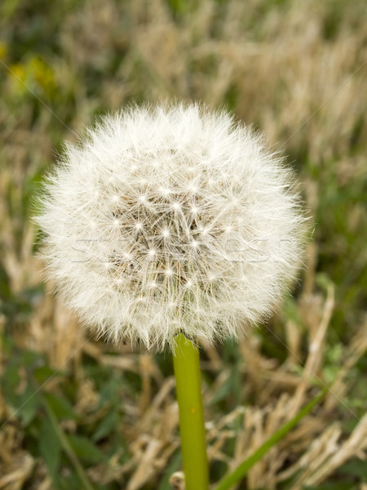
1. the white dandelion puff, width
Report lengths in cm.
approx. 4.4cm
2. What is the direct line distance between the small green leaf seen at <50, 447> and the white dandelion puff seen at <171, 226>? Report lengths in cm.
approx. 6.8cm
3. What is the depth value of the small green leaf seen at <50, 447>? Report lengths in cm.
approx. 19.8cm
